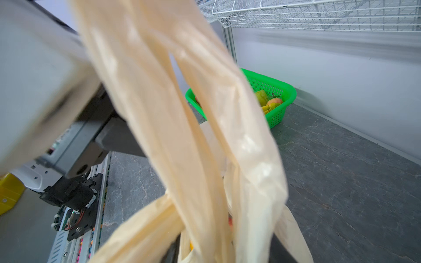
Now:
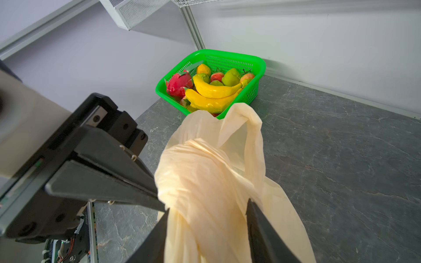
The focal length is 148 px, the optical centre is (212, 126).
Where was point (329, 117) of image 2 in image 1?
[356, 160]
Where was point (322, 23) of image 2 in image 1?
[362, 66]
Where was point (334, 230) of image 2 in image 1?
out of view
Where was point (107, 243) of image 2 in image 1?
[111, 225]
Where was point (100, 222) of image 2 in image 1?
[109, 203]
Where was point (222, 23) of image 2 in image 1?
[259, 48]
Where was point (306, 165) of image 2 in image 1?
[324, 203]
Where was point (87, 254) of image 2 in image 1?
[91, 229]
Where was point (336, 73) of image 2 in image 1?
[370, 116]
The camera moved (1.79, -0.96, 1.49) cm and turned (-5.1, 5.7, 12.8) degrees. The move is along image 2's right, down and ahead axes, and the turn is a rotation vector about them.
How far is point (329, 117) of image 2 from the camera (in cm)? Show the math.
Match in image 1: (356, 160)
Lens distortion: small
Corrected for the turn = (356, 160) rotated by (5.1, -5.7, -12.8) degrees = (331, 116)
Parallax in x = 331 − 329 = 2 px, too small to triangulate
Depth by eye ≈ 36.2 cm
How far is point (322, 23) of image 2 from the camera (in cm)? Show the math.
Match in image 1: (362, 66)
Lens distortion: small, but non-square pixels can throw off triangulation
Depth by eye ≈ 34.1 cm
